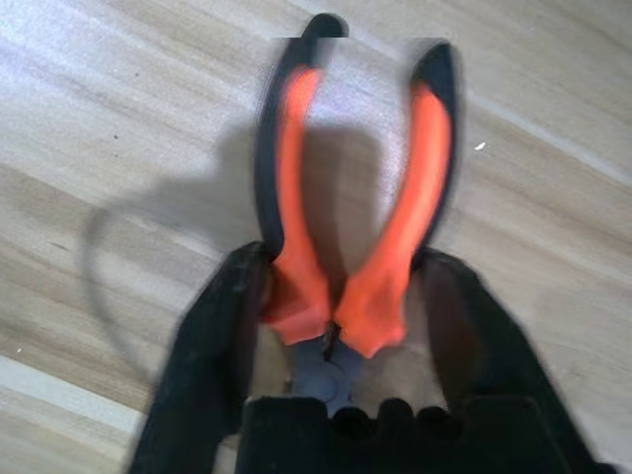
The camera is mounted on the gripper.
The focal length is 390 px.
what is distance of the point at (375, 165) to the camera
12.4 cm
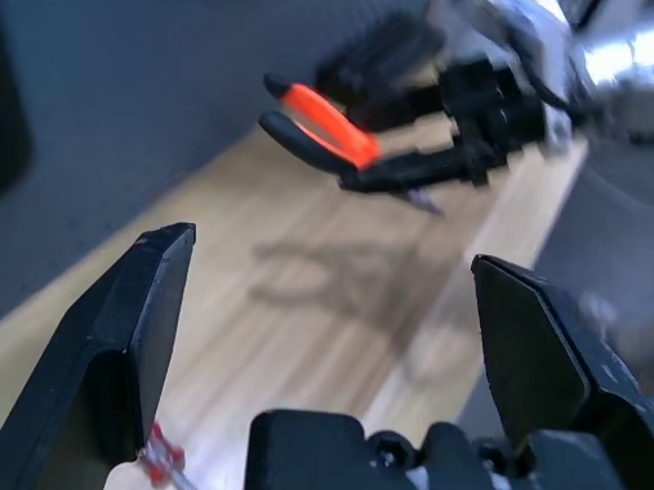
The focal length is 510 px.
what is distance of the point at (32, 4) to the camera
24.9 cm
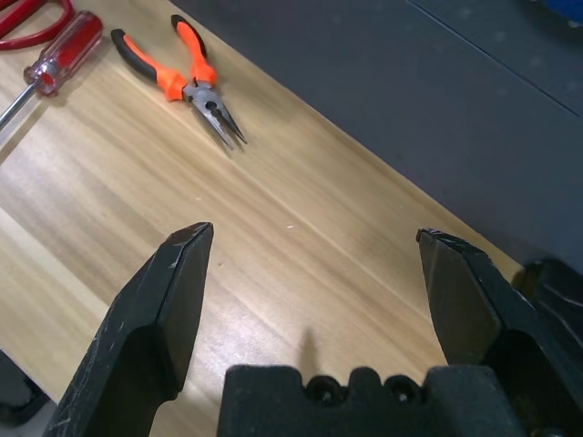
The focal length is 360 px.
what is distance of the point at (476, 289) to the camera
9.0 cm
